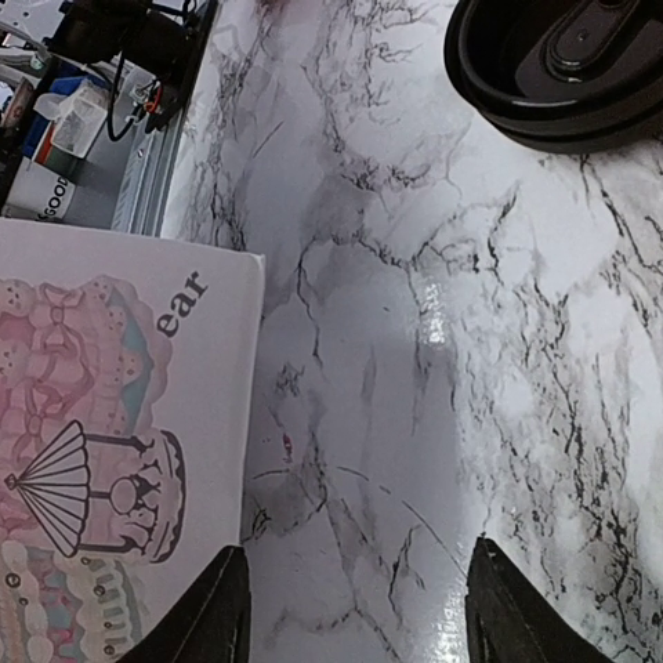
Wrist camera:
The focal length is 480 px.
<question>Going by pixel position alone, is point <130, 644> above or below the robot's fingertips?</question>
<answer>Below.</answer>
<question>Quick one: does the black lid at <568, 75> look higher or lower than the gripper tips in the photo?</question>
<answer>Higher.</answer>
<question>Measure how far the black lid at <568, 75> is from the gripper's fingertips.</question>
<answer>15.2cm.</answer>
